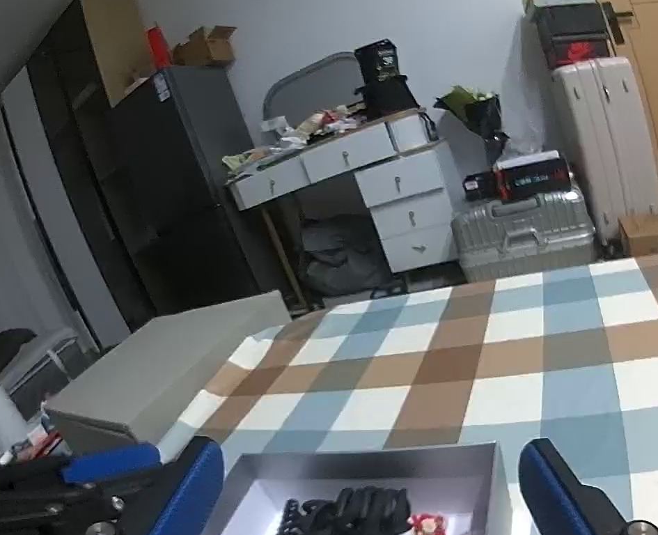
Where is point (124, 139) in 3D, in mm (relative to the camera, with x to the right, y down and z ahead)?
(-1131, -731, 2119)

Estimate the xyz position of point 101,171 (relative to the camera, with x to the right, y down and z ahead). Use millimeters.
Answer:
(-1431, -640, 2385)

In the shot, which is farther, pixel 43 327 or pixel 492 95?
pixel 43 327

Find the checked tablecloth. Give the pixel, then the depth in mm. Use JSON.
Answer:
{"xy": [606, 358], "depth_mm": 308}

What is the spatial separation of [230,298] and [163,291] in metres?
0.55

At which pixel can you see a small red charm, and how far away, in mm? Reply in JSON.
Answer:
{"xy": [429, 532], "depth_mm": 208}

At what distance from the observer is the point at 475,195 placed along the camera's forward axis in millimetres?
1475

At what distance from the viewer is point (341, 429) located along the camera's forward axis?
37.3 centimetres

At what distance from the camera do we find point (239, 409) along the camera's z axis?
0.48 m

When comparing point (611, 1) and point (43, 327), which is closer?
point (611, 1)

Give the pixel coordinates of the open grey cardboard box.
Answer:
(491, 487)

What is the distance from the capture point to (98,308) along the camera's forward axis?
2920 millimetres

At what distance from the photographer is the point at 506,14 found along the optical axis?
1619 millimetres

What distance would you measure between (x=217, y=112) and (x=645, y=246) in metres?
2.06

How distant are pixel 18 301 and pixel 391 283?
294.5 cm

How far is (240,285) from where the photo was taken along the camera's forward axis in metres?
2.19

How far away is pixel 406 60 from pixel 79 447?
2.00 m

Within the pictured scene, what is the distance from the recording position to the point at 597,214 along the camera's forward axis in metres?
1.34

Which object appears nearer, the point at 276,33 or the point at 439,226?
the point at 439,226

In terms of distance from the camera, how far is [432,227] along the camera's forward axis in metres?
1.71
